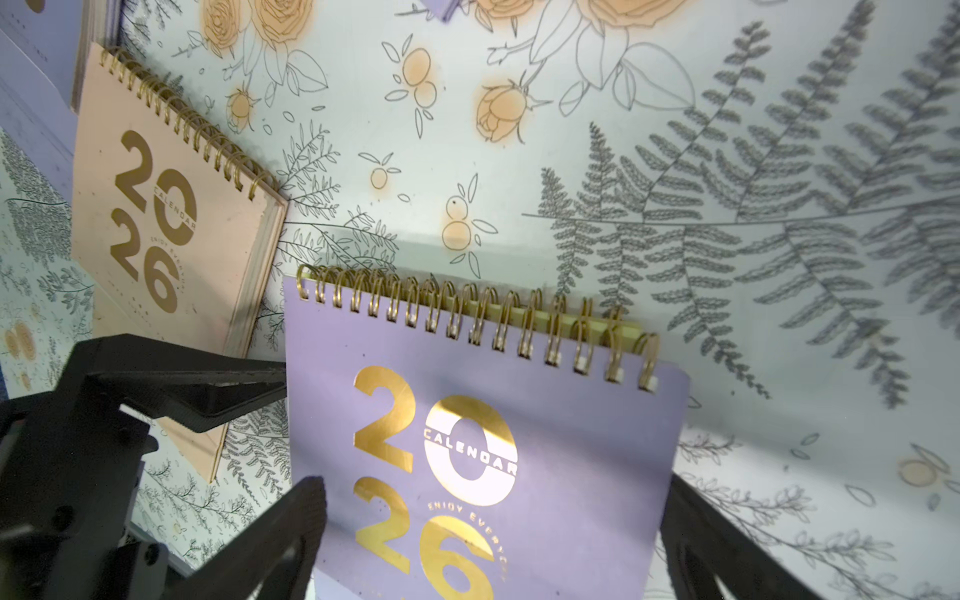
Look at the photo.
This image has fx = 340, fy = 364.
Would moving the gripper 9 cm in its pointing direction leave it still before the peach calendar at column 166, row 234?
Yep.
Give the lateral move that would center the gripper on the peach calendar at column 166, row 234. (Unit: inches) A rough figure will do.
Should be 7 in to the left.
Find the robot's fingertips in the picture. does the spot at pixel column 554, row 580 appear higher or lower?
The spot at pixel column 554, row 580 is lower in the picture.
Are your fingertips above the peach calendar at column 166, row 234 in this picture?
Nope.
